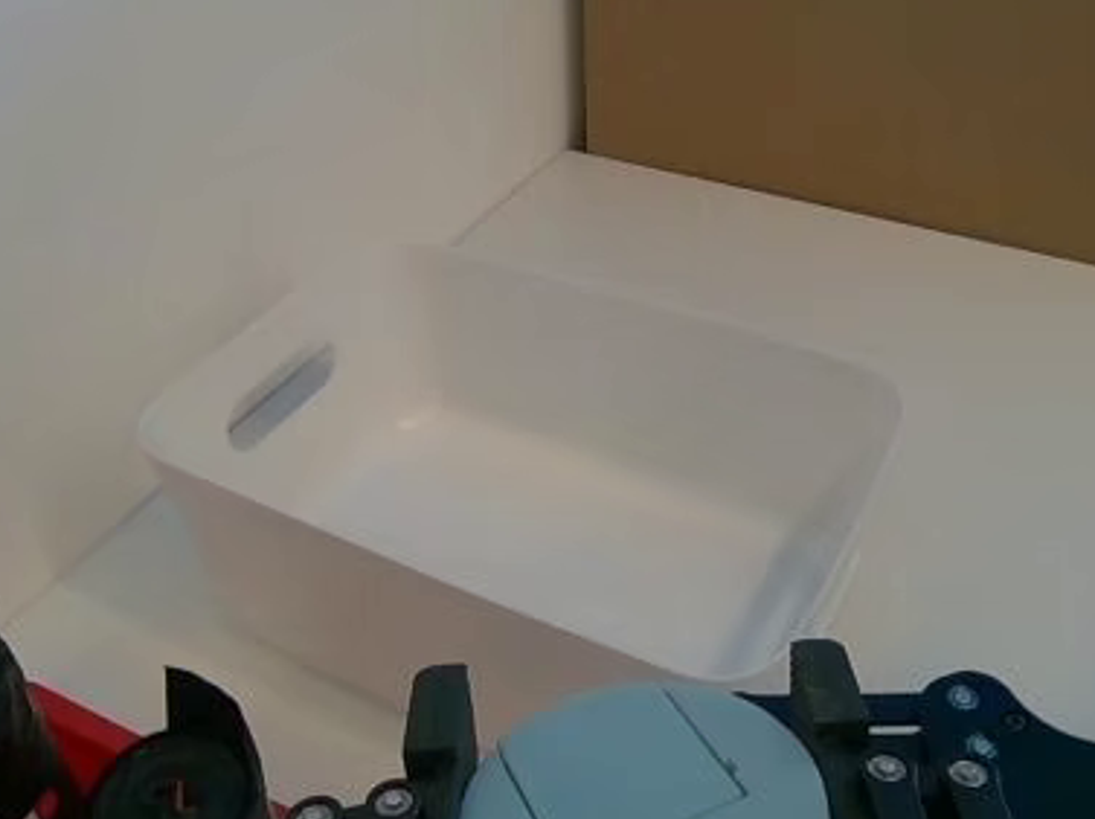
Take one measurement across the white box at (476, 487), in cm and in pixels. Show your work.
True span ≈ 30.5 cm
Endpoints: (170, 391), (835, 601)
Span in the image = √((835 - 170)² + (601 - 391)²) = 697 px
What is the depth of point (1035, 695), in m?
0.506
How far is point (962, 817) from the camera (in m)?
0.154
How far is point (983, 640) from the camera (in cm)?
53.2
